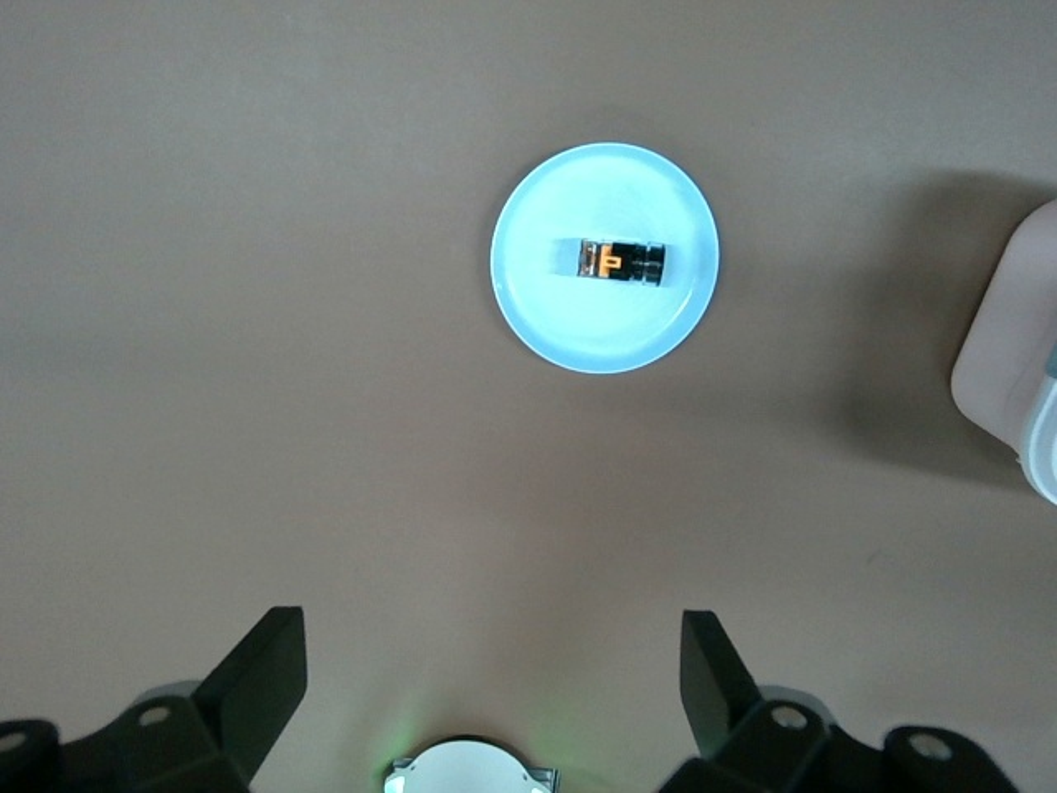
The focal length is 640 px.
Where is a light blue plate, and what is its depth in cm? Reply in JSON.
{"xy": [600, 190], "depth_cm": 51.8}
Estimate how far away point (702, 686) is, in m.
0.131
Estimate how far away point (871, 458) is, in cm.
59.0
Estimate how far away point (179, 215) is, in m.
0.538
